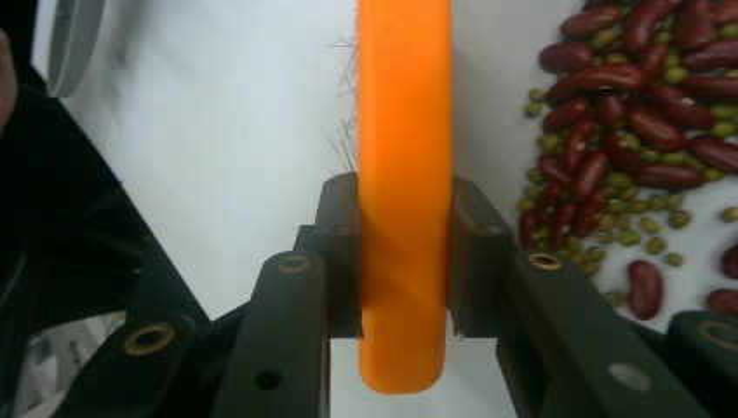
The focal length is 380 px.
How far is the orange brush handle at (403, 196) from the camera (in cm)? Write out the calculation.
True span ≈ 1.8 cm
Edges: (359, 196), (449, 196)
Apparent span = 449 − 359 = 90 px
Distance = focal length × true span / apparent span = 380 × 1.8 / 90 = 7.6 cm
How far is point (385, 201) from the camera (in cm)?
7.3
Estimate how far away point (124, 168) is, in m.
0.279
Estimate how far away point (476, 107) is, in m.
0.132
